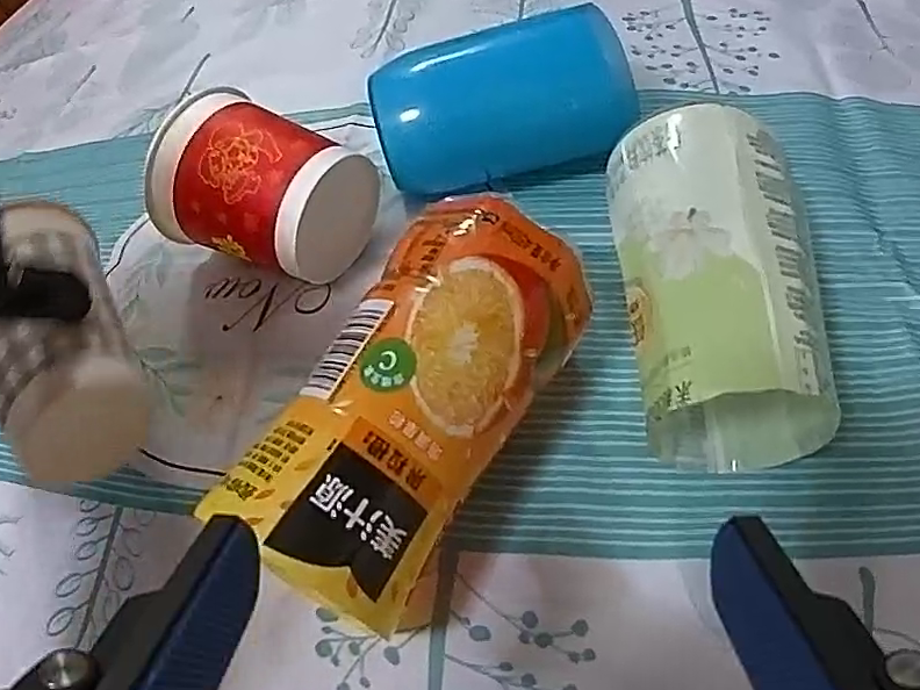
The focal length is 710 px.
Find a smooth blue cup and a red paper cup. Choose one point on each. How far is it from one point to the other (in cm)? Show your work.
Smooth blue cup: at (543, 91), depth ≈ 26.4 cm
Red paper cup: at (239, 180), depth ≈ 24.9 cm
Offset in the image plane ≈ 11.9 cm
Depth offset = 26.4 - 24.9 = 1.5 cm
Total distance = sqrt(offset in the image plane^2 + depth offset^2) = sqrt(11.9^2 + 1.5^2) = 12.0 cm
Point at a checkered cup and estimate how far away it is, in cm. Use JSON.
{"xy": [65, 390], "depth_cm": 18.7}
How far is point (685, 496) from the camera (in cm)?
21.0
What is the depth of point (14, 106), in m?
0.470
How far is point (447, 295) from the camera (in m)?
0.192
